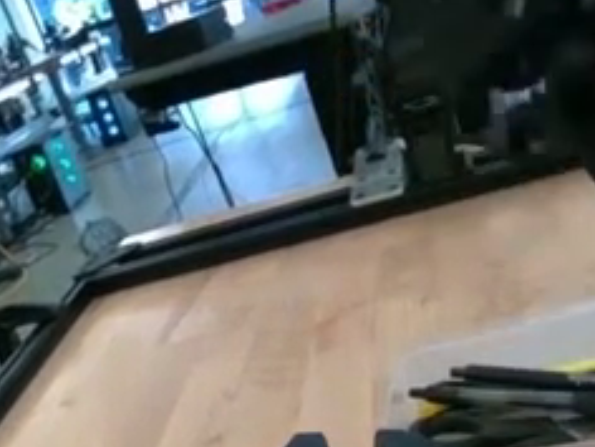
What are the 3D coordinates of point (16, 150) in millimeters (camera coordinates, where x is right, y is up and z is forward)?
(-1542, 393, 4478)

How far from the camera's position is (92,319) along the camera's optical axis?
0.79 m

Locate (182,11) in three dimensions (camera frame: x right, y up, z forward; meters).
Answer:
(-0.185, 0.334, 1.339)

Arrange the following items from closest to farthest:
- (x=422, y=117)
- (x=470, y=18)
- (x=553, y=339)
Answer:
(x=470, y=18)
(x=553, y=339)
(x=422, y=117)

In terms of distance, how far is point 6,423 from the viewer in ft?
2.06

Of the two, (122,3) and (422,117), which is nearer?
(422,117)

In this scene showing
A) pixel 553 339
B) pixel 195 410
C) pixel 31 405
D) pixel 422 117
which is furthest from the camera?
pixel 422 117

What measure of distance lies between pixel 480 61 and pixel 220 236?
542 mm

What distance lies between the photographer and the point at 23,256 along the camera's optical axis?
4.17 metres

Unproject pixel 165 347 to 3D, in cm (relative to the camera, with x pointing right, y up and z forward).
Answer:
(-11.0, -10.3, 66.8)

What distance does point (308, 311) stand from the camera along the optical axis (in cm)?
64.2

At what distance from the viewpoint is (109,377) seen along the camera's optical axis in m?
0.65

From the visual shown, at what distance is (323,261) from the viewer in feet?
2.40

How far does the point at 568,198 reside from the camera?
69.0cm

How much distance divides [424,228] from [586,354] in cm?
29.1

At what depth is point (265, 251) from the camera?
31.93 inches

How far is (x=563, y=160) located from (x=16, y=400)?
0.52 m

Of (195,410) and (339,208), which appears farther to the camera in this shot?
(339,208)

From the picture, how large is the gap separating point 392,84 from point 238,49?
622mm

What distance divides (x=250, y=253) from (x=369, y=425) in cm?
36.7

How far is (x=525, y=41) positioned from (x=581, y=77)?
0.03m

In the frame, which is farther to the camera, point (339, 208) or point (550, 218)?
point (339, 208)

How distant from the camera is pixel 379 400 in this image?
49.1cm
